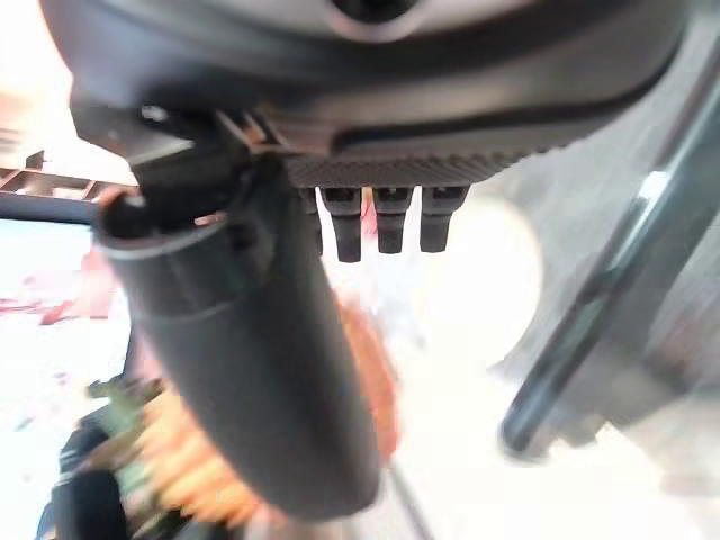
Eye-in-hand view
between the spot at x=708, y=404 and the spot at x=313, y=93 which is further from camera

The farther one is the spot at x=708, y=404.

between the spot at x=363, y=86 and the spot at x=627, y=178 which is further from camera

The farther one is the spot at x=627, y=178.

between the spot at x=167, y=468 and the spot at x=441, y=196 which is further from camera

The farther one is the spot at x=167, y=468.

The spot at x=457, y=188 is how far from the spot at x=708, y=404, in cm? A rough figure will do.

Roughly 27 cm in a straight line.

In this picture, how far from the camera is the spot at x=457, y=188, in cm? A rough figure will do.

The spot at x=457, y=188 sits about 12 cm away.

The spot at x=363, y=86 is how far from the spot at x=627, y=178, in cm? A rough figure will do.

33 cm or so.

